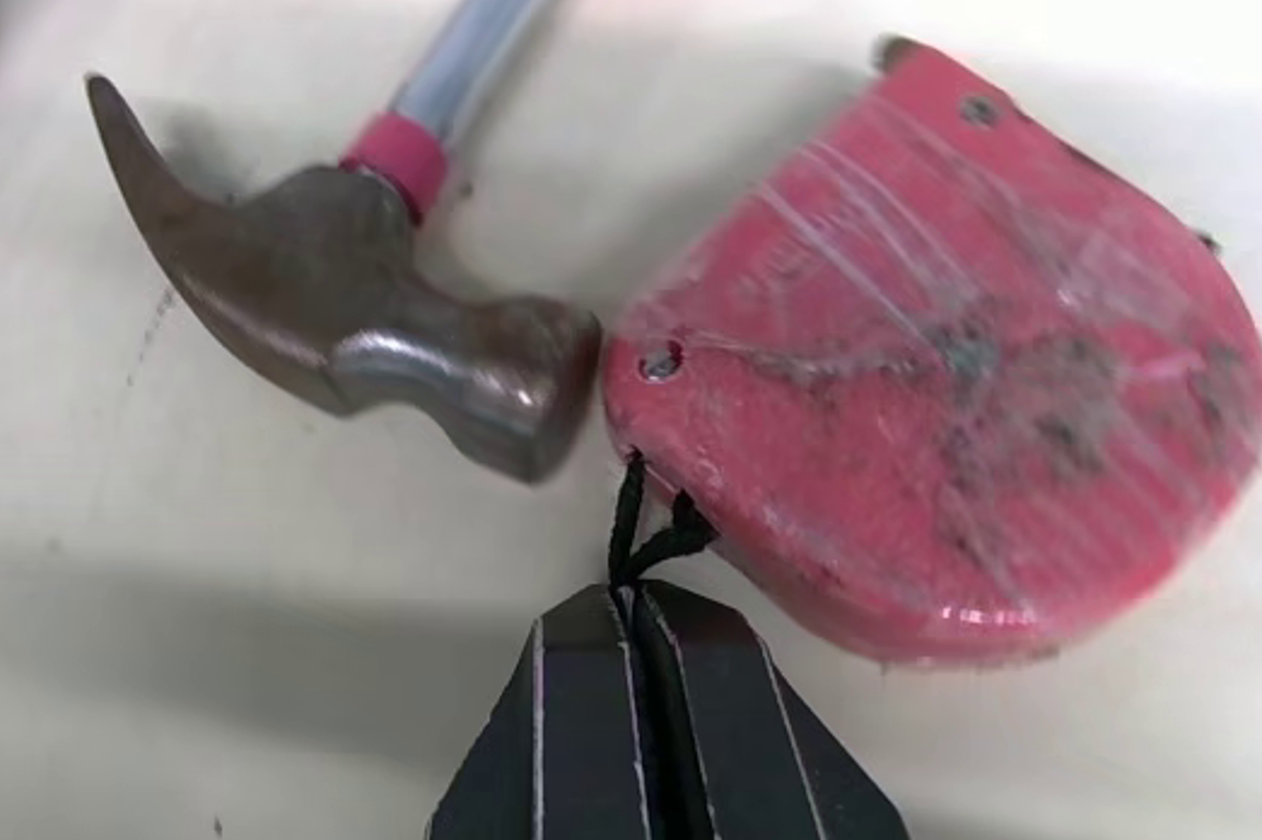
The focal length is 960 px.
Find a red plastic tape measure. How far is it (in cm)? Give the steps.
Location: (939, 440)
Edges: (759, 189), (1155, 585)
Apparent span = sqrt((1155 - 759)^2 + (585 - 189)^2) = 560 px
Real span ≈ 5.2 cm
Distance = focal length * real span / apparent span = 960 * 5.2 / 560 = 8.9 cm
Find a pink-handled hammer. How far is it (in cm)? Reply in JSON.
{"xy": [363, 307], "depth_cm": 10.4}
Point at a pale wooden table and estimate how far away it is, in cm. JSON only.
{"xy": [47, 776], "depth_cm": 10.1}
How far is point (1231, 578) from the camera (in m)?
0.09
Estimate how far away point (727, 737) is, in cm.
6.9
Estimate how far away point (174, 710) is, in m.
0.10
